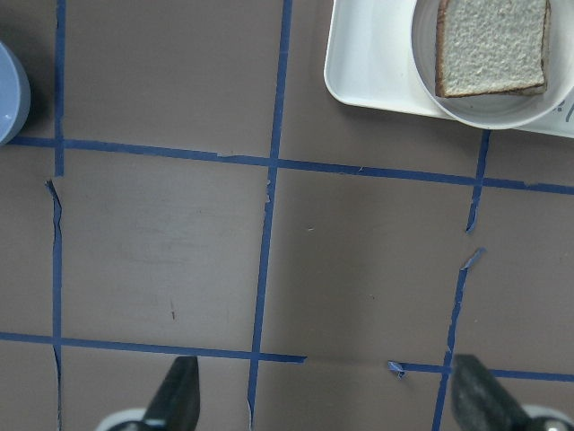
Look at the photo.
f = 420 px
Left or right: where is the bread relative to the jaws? right
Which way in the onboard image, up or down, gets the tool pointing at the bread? up
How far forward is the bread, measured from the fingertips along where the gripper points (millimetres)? 288 millimeters
